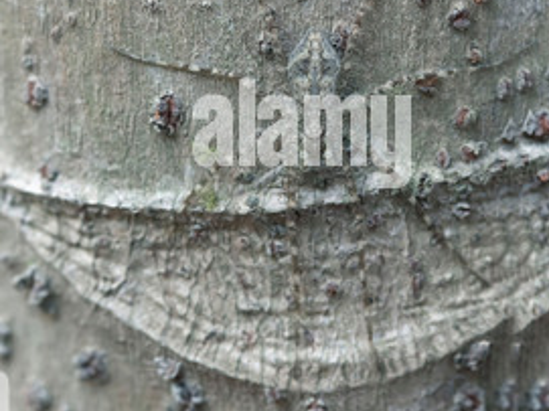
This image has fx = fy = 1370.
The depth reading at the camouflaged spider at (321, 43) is 0.181 meters.
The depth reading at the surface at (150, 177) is 0.188 meters.
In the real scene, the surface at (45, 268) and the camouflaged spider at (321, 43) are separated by 0.051 meters, point to point.
